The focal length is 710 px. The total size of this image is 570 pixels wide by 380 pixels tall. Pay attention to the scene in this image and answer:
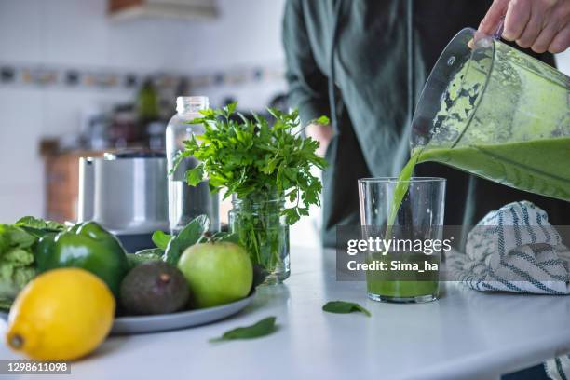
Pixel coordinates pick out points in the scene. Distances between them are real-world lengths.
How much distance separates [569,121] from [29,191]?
12.7 feet

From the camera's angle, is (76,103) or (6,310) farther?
(76,103)

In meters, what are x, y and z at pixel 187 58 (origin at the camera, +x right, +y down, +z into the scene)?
(-0.65, -0.88, 4.72)

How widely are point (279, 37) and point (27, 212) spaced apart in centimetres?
183

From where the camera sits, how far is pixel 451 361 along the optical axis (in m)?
0.66

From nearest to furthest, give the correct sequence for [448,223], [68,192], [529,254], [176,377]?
[176,377]
[529,254]
[448,223]
[68,192]

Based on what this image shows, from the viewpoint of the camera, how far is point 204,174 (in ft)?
3.32

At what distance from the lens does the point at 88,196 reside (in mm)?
1346

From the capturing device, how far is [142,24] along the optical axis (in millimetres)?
4633

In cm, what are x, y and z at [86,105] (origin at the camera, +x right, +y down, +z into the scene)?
(-125, -53, 446)

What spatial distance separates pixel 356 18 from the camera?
5.40 feet

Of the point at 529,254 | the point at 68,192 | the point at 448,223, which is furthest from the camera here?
the point at 68,192

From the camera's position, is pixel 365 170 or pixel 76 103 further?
pixel 76 103

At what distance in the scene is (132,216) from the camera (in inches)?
50.3

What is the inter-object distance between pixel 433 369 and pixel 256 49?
362cm

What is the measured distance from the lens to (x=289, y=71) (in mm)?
1988

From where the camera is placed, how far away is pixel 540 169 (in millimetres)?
880

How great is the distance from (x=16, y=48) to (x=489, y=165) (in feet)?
12.7

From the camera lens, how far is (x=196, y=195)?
1.22 metres

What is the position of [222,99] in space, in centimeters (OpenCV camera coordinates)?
(-39, -56, 440)

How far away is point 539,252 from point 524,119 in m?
0.21

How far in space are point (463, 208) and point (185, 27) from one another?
353cm

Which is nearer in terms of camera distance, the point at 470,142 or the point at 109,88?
the point at 470,142
